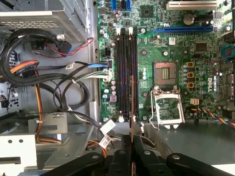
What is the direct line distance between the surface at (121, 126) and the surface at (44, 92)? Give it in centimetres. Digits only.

15.6

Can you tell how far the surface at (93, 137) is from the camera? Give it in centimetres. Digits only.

30.9

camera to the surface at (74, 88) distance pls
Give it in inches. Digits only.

12.3

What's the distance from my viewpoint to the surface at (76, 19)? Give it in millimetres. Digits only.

209

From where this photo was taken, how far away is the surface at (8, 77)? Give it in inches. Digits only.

7.8

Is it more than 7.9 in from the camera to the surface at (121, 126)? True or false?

true

